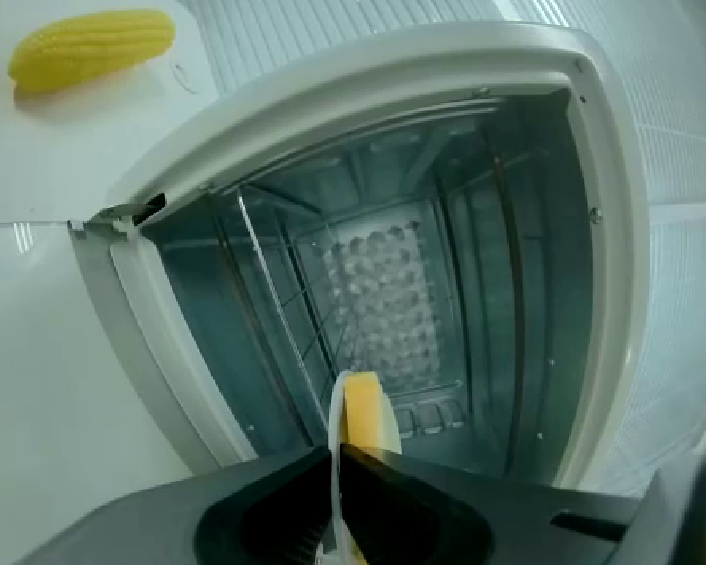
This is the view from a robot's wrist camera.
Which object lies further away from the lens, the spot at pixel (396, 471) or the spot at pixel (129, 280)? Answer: The spot at pixel (129, 280)
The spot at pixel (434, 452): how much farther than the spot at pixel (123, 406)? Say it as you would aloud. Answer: One hundred eighty-six millimetres
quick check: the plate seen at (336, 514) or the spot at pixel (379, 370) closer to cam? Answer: The plate seen at (336, 514)
